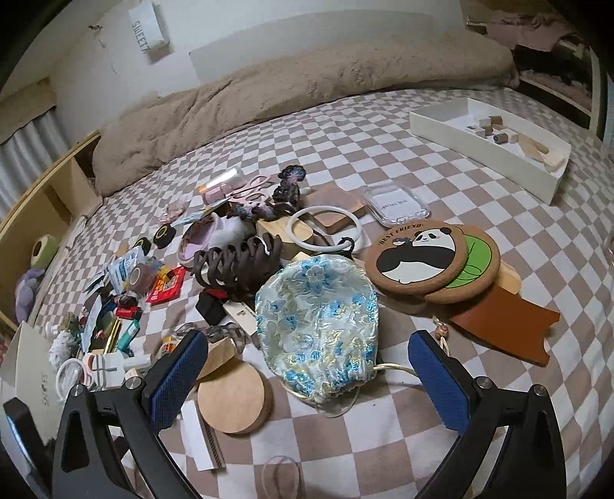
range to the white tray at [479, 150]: 28 centimetres
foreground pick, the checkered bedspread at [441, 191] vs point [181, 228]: the checkered bedspread at [441, 191]
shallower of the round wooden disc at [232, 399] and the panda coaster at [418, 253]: the round wooden disc
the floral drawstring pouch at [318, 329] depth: 17 centimetres
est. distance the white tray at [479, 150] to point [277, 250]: 36 centimetres
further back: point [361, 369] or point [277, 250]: point [277, 250]
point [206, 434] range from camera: 15 centimetres
